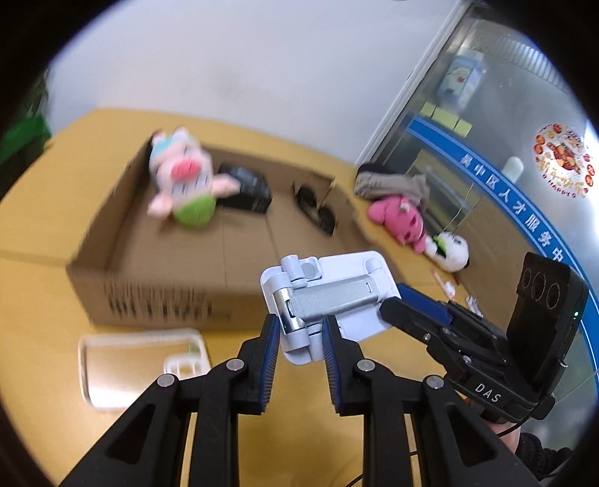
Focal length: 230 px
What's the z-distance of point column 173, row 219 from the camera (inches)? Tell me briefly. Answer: Along the camera's viewing axis, point column 173, row 219 is 12.7 in out.
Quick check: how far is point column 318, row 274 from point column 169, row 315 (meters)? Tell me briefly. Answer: The distance separating point column 318, row 274 and point column 169, row 315 is roughly 0.156 m.
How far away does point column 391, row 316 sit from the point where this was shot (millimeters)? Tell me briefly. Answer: From where the picture was taken, point column 391, row 316 is about 143 mm away.
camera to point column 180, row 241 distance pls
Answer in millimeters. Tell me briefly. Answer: From where the picture was taken, point column 180, row 241 is about 302 mm away.
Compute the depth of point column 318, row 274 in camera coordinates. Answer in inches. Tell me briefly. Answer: Point column 318, row 274 lies at roughly 5.5 in from the camera.
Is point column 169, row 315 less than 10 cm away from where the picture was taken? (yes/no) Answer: No.
